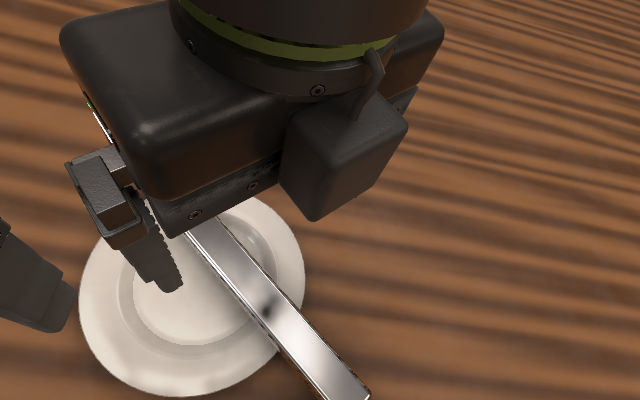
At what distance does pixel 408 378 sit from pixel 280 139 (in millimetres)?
350

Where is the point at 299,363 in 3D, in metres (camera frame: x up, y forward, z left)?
(-0.151, 0.317, 0.019)

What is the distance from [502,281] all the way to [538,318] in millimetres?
59

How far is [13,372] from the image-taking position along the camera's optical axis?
29.9cm

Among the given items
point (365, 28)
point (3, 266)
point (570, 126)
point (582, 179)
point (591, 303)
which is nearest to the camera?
point (365, 28)

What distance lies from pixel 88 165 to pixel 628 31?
1285 mm

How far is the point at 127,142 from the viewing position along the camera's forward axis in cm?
7.3

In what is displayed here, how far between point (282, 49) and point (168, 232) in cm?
6.5

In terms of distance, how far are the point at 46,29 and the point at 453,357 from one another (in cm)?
70.2

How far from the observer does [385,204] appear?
1.543 ft

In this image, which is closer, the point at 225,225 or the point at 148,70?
the point at 148,70

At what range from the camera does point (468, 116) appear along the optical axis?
601 mm

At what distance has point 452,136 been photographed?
56.7 cm

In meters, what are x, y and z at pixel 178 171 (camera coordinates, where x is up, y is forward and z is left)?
(0.007, 0.083, 0.034)

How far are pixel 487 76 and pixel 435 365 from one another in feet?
1.824

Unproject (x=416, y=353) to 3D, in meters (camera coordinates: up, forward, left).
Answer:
(-0.169, 0.379, -0.106)

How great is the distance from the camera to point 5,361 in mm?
301

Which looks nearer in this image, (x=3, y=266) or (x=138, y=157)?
(x=138, y=157)

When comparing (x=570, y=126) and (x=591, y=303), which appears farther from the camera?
(x=570, y=126)

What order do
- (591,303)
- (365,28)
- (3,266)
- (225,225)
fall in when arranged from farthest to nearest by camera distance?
(591,303) → (225,225) → (3,266) → (365,28)

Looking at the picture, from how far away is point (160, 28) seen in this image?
0.289 feet

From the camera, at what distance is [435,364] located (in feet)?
1.237

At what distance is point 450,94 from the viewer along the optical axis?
0.622 m
